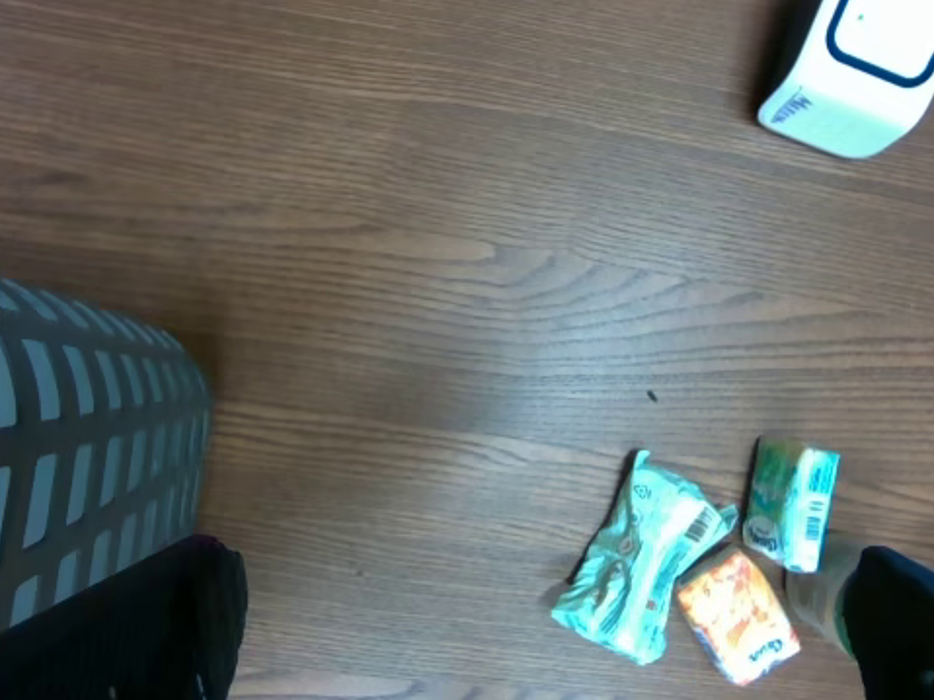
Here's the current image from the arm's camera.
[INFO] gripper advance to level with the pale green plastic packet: 236 millimetres
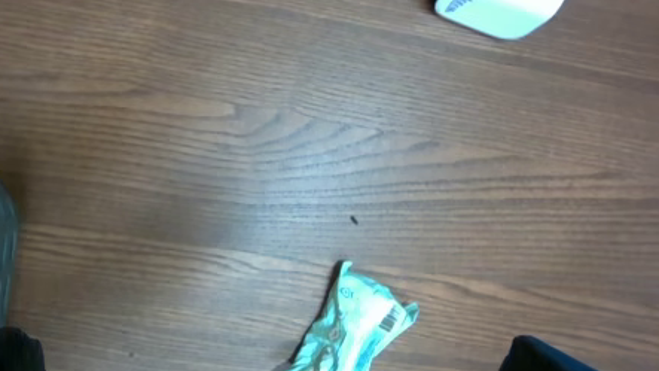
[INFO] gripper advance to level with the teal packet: 236 millimetres
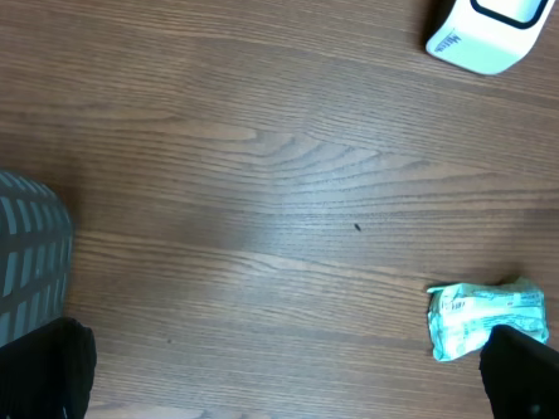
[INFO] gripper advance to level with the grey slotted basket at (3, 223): 121 millimetres
